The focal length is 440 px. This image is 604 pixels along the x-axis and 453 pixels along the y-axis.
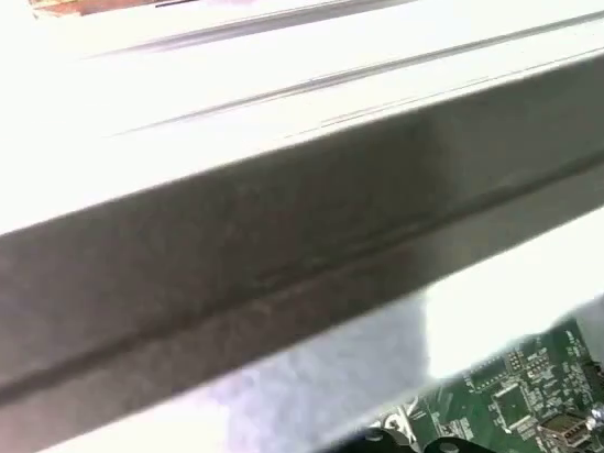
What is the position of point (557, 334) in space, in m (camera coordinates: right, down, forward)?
(0.122, 0.052, 0.203)

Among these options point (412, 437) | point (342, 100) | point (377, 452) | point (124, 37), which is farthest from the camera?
point (342, 100)

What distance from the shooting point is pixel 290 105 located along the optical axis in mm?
264

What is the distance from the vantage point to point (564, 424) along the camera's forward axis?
186mm

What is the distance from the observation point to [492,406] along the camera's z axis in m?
0.189

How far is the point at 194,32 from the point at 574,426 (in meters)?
0.248

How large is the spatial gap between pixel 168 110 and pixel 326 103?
0.304ft

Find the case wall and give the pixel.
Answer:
[290, 263]

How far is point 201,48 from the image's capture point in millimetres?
223

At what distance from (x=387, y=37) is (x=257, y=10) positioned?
0.334 feet

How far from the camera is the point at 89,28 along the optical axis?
208mm

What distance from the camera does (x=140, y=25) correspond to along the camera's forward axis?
8.16 inches

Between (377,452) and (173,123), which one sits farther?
(173,123)

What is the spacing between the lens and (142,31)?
0.211 m

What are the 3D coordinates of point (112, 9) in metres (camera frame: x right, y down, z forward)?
(-0.087, -0.100, 0.202)

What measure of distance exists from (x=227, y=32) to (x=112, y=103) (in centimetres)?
7.8

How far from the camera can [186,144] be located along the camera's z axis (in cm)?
24.8

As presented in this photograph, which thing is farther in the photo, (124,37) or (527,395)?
(124,37)
